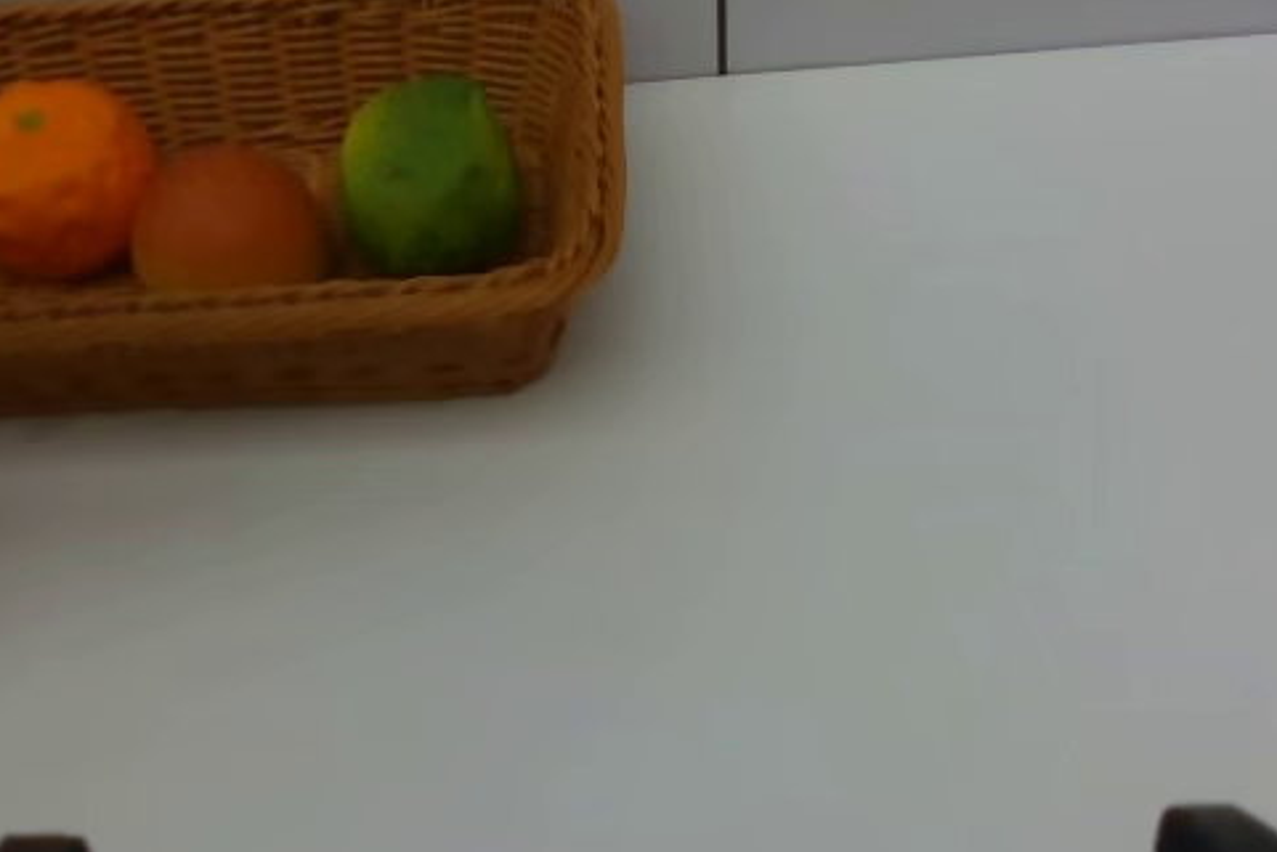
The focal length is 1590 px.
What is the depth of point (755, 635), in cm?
46.6
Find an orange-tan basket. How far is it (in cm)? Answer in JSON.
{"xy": [203, 356], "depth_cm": 52.0}
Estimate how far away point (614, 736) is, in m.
0.447
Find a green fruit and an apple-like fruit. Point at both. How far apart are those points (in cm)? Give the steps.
Green fruit: at (426, 173), depth ≈ 53.0 cm
Apple-like fruit: at (232, 221), depth ≈ 53.4 cm
Gap in the image plane ≈ 6.7 cm
Depth gap = 53.4 - 53.0 = 0.4 cm
Total distance = √(gap in the image plane² + depth gap²) = √(6.7² + 0.4²) = 6.7 cm
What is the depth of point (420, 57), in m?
0.626
